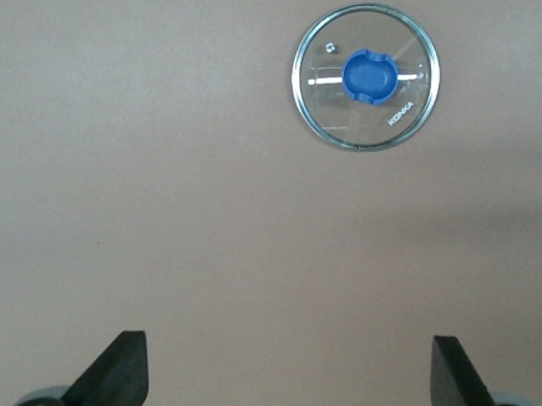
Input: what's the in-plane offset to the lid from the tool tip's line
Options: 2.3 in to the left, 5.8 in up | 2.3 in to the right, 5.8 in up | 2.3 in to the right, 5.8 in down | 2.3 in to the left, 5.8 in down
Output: 2.3 in to the right, 5.8 in up
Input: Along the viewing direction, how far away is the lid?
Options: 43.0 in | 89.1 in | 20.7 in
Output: 20.7 in
